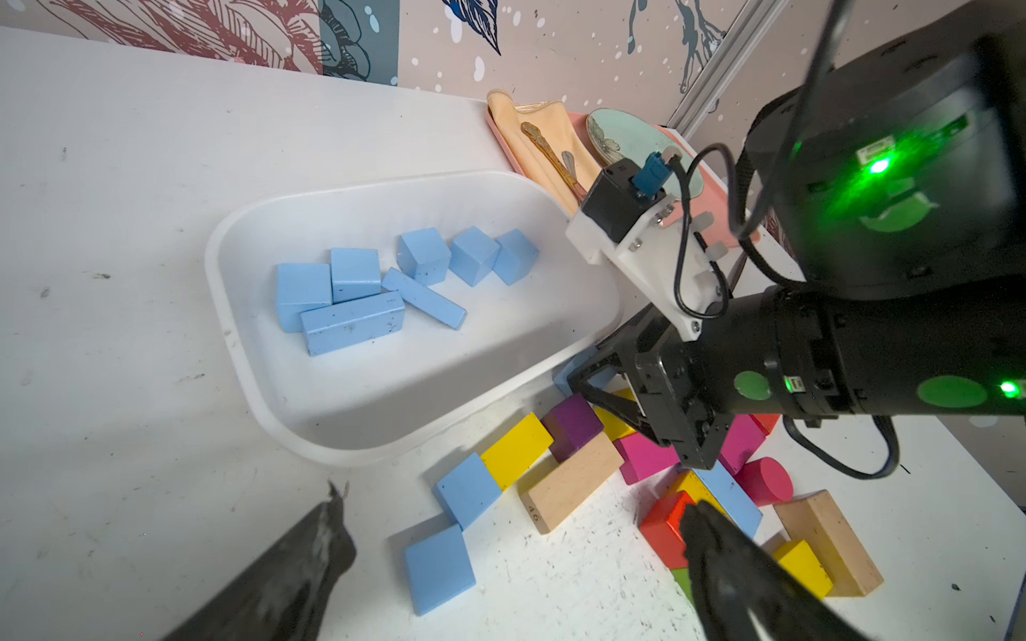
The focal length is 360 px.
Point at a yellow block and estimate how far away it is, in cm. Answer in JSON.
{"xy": [507, 459], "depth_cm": 22.8}
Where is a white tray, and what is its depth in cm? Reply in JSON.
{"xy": [350, 406], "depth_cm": 22.4}
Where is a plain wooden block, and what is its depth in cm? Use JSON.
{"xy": [814, 519], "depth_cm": 26.8}
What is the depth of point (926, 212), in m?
0.100
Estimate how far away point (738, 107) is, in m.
0.658
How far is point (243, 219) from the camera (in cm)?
20.0
